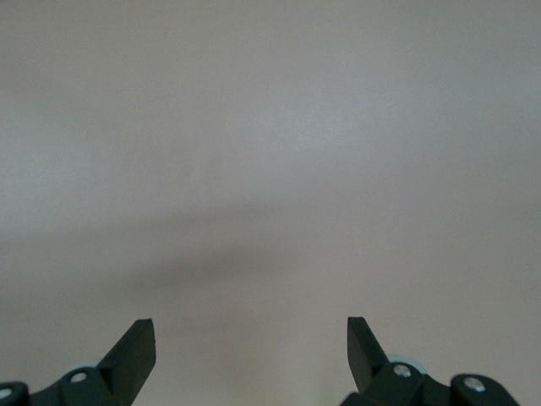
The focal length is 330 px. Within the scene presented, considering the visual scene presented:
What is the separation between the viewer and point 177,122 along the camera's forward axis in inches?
23.21

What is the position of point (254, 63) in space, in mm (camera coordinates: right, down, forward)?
(-33, -247, 574)

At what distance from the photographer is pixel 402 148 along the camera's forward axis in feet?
1.95

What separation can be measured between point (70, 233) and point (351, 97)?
58.2 centimetres

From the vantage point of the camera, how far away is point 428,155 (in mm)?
596

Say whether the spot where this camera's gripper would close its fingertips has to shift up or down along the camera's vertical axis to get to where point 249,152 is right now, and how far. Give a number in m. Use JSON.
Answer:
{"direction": "up", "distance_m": 0.154}

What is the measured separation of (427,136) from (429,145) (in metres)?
0.02

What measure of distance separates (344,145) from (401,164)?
111 millimetres

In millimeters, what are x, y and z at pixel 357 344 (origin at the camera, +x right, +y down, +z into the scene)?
(34, 56, 130)

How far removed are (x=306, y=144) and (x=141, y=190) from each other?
317mm

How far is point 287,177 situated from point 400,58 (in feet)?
0.94

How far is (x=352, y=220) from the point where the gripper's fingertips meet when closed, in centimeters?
47.9

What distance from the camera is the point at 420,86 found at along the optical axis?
1.900ft

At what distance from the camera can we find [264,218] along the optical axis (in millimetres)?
615

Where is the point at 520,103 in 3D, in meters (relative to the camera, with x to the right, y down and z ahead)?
(0.445, -0.181, 0.583)

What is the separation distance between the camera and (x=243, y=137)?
0.59m

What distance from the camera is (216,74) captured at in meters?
0.58

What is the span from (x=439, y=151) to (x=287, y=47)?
0.33 m

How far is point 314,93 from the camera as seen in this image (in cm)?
58.1

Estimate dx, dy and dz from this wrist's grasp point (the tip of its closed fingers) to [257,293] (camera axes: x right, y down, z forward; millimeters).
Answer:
(-19, 114, 473)

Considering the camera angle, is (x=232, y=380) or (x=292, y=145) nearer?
(x=292, y=145)

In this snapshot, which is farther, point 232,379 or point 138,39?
point 232,379

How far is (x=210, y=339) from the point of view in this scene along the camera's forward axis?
0.65m

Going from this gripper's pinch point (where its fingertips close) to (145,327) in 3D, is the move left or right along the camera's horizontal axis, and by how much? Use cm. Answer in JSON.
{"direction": "left", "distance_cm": 4.5}

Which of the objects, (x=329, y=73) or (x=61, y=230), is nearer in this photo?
(x=329, y=73)
